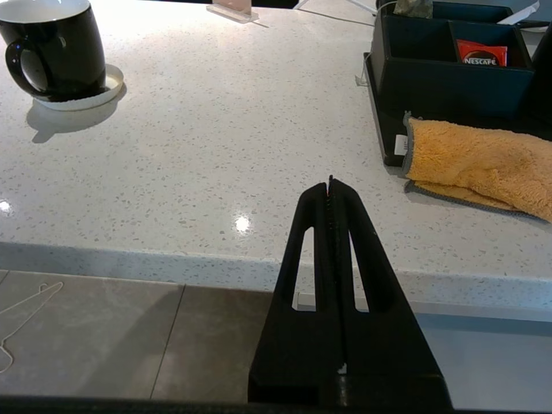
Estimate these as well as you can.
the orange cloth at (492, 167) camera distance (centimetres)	30
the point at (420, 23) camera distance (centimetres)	41
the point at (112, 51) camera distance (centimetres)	52
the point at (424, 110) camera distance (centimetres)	40
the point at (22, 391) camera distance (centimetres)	103
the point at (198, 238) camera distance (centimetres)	29
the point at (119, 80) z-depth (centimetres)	44
